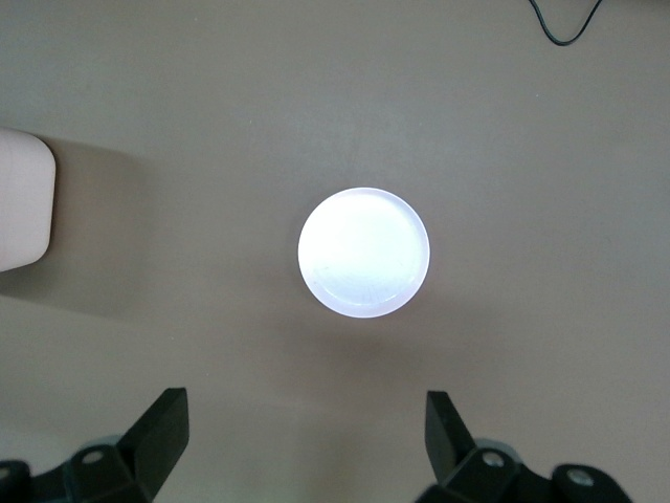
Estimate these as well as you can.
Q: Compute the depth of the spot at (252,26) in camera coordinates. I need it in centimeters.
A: around 56.5 centimeters
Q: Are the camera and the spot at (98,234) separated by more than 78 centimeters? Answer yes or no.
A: no
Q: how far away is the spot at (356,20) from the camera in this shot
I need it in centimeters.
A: around 55.3 centimeters
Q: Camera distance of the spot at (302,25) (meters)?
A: around 0.560 meters
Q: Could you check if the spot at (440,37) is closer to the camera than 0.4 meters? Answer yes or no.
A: no
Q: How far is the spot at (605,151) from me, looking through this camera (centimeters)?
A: around 54.8 centimeters
